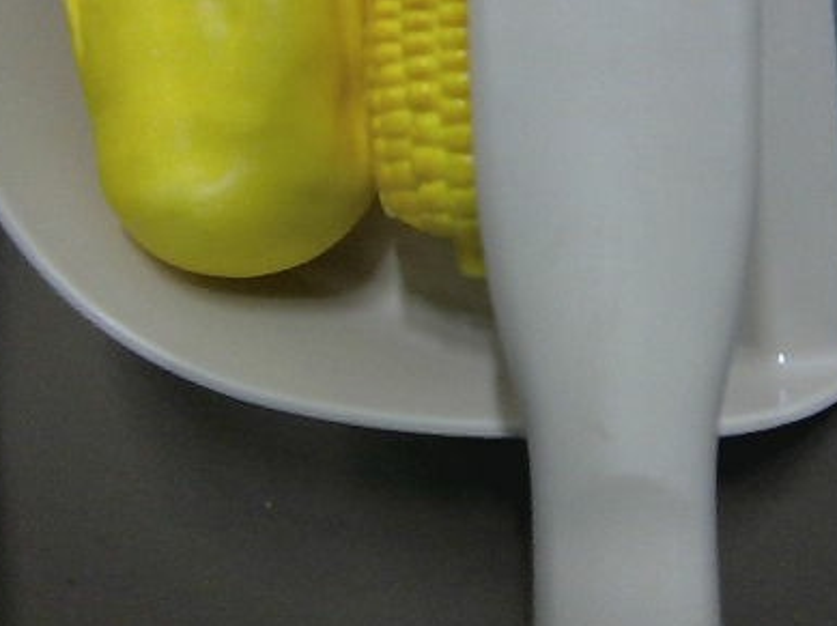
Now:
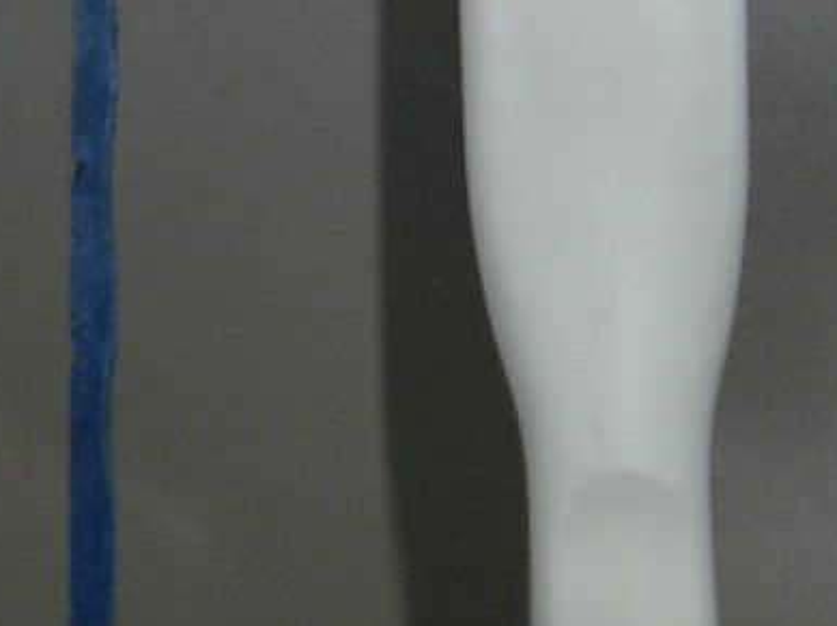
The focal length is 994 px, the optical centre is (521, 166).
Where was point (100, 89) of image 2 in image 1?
out of view
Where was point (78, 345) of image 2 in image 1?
out of view
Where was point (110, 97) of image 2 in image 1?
out of view
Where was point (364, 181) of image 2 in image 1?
out of view
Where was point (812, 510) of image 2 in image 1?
out of view
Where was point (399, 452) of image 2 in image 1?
out of view
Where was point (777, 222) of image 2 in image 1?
out of view
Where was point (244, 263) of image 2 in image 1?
out of view
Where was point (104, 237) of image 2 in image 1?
out of view
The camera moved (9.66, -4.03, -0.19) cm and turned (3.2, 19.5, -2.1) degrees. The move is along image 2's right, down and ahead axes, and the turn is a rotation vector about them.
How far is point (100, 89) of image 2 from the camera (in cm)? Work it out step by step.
Same point in image 1: out of view, so can't triangulate
Depth ≈ 21.4 cm
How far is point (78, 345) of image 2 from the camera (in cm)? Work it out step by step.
Same point in image 1: out of view, so can't triangulate
Depth ≈ 21.3 cm
